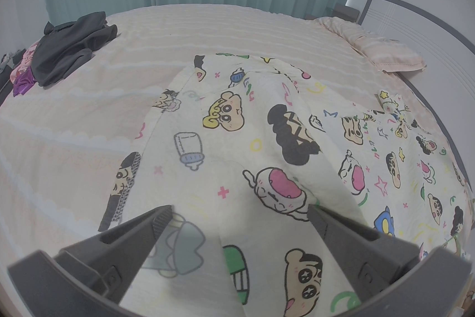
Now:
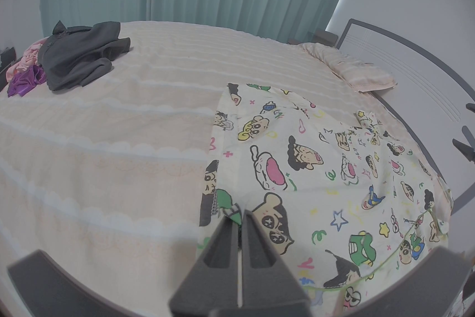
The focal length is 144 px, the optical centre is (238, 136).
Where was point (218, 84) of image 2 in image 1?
[187, 58]
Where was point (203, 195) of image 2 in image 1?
[110, 195]
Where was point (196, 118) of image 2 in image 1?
[139, 99]
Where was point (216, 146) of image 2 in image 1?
[144, 133]
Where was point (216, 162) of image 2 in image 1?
[135, 155]
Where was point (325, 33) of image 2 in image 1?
[346, 8]
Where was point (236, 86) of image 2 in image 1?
[202, 57]
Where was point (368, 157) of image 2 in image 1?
[390, 155]
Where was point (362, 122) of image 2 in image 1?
[385, 106]
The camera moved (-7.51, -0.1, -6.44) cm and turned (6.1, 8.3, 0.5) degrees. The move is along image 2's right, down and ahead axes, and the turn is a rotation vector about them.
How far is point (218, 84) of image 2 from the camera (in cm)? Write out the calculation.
Match in image 1: (187, 58)
Lens distortion: too large to triangulate
Estimated depth ≈ 27.4 cm
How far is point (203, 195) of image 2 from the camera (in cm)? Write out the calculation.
Match in image 1: (110, 195)
Lens distortion: too large to triangulate
Estimated depth ≈ 12.7 cm
